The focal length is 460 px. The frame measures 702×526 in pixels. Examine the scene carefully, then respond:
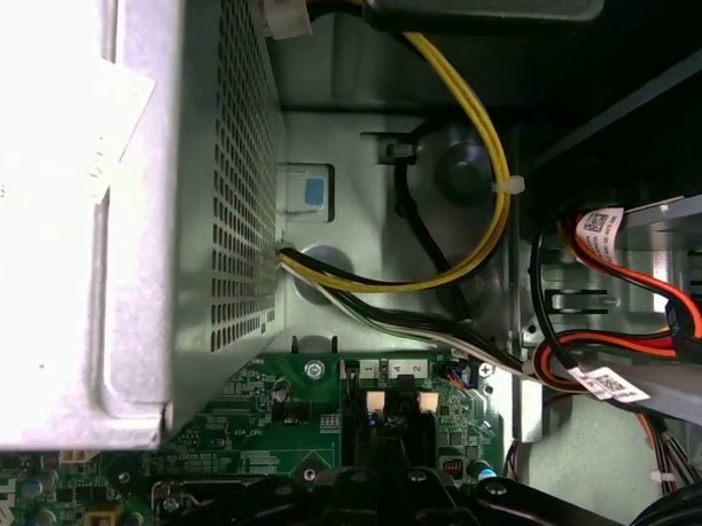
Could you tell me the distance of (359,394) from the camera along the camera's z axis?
7.43 inches

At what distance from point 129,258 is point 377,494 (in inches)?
2.93

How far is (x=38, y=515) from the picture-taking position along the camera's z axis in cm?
17.8

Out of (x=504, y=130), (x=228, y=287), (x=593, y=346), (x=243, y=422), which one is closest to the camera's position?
(x=228, y=287)

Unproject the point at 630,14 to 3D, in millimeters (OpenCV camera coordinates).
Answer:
(76, -67, 123)

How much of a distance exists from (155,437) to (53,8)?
0.160 feet

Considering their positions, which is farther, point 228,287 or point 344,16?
point 344,16

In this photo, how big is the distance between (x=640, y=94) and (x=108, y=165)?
14.6 cm

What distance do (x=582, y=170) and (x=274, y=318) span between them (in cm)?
12.4

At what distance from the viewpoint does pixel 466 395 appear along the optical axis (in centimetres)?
19.3

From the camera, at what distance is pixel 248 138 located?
0.10m

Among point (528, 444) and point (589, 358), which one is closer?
point (589, 358)

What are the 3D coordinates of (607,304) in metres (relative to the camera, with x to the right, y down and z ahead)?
(0.116, 0.019, 0.204)

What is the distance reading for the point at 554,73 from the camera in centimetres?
16.2

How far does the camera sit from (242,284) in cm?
9.6

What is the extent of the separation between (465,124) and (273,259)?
0.11 m

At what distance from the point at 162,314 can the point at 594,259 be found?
136 millimetres

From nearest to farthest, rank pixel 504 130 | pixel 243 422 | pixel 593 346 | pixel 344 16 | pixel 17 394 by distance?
1. pixel 17 394
2. pixel 344 16
3. pixel 593 346
4. pixel 243 422
5. pixel 504 130

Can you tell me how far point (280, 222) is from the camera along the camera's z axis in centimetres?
18.5

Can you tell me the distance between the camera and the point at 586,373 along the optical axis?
125 millimetres

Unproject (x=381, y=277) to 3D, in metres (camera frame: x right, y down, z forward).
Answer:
(0.014, 0.007, 0.204)

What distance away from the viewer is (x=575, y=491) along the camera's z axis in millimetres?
208
